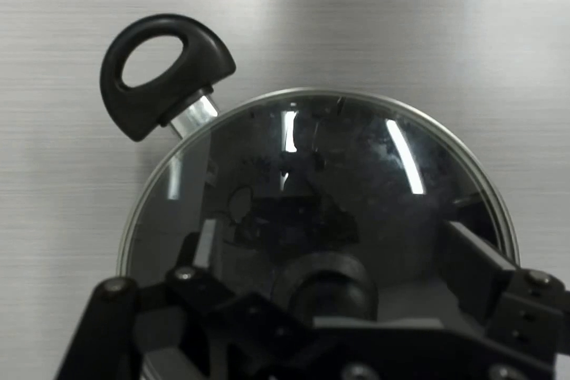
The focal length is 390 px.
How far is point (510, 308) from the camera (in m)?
0.095
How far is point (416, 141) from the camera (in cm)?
23.2
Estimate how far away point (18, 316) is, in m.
0.362
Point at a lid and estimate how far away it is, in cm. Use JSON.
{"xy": [324, 178], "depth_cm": 23.6}
